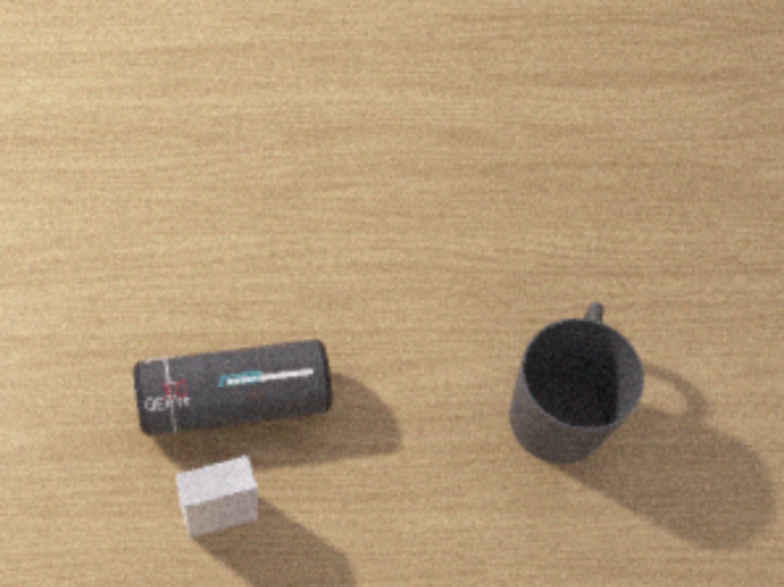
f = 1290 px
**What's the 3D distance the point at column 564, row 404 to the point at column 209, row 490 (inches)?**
10.8

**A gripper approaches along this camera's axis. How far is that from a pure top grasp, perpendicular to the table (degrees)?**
29

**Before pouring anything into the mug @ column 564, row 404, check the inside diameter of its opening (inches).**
3.1

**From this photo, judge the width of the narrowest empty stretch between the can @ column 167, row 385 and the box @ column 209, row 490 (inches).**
1.6

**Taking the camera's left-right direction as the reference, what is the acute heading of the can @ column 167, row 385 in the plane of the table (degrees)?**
10

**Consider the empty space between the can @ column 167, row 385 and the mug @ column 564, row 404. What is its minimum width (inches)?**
5.0

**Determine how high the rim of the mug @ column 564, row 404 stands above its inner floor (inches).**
3.0

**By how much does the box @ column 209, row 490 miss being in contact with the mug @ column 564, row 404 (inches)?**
7.4

